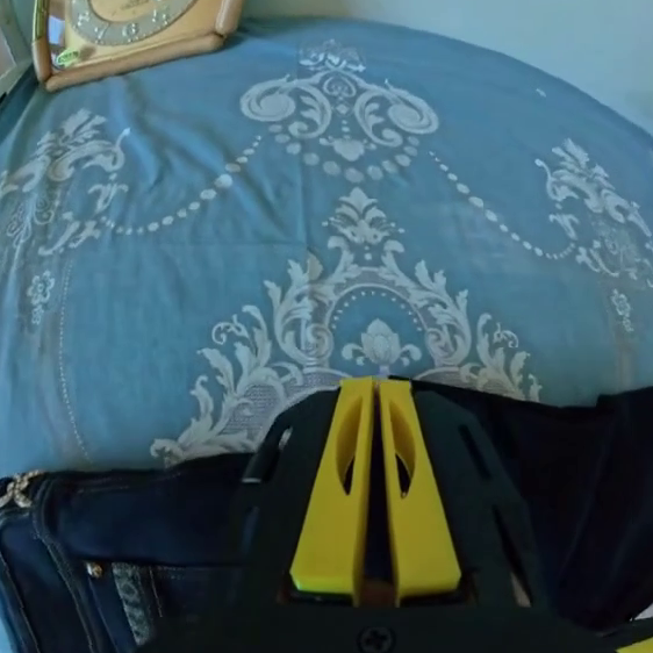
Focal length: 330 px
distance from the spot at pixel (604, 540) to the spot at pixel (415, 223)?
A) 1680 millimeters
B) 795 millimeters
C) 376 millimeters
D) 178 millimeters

C) 376 millimeters

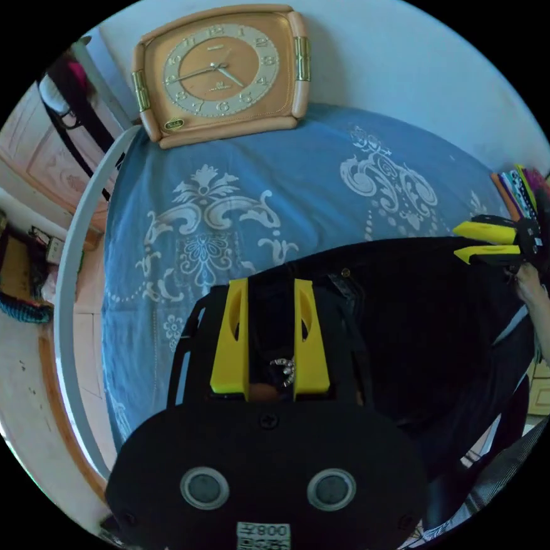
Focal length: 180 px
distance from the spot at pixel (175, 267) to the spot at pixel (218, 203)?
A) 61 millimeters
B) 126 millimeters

B) 126 millimeters

